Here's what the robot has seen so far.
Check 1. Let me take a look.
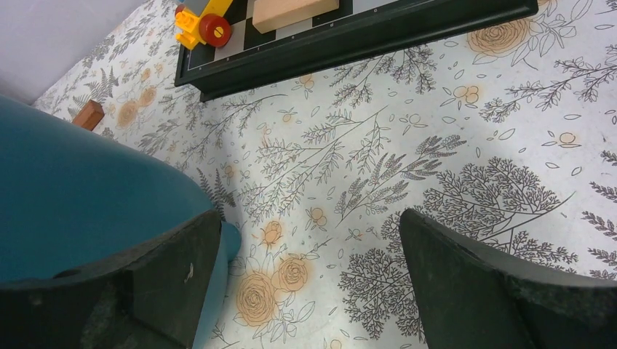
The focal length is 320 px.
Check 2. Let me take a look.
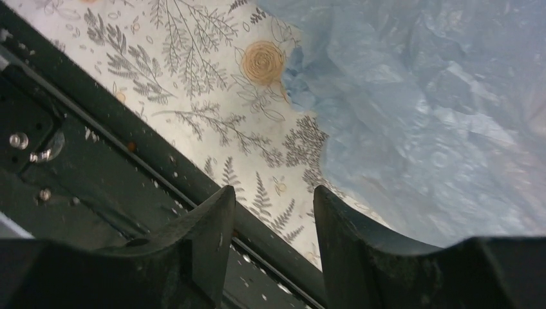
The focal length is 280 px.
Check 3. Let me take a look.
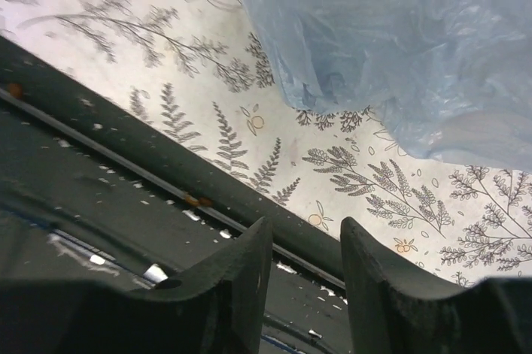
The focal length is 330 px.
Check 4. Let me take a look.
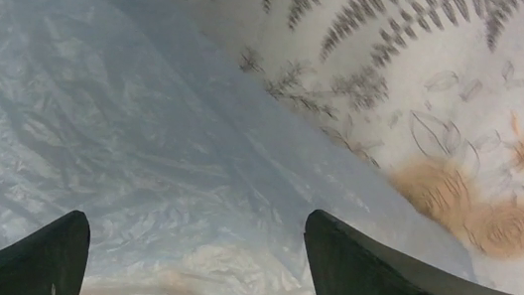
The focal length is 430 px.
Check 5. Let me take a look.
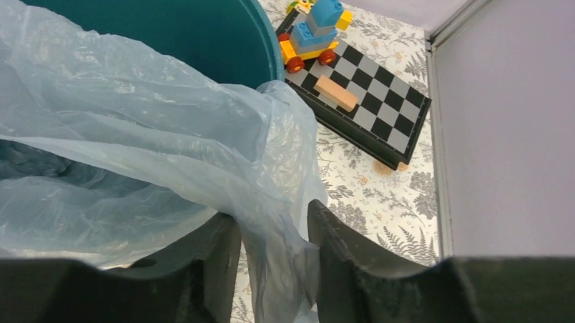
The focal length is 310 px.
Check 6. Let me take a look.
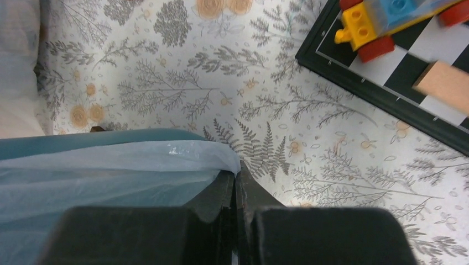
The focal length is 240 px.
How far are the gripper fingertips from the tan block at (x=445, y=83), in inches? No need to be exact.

Something like 7 inches.

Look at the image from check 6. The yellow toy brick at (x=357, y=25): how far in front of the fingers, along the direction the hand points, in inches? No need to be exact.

5 inches or so.

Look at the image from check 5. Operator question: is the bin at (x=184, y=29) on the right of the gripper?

nope

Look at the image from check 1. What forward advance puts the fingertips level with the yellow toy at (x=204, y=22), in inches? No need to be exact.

About 8 inches.

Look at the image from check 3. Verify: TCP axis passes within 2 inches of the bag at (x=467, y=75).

nope

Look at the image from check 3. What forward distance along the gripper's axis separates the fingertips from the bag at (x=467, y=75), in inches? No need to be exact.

4 inches forward.

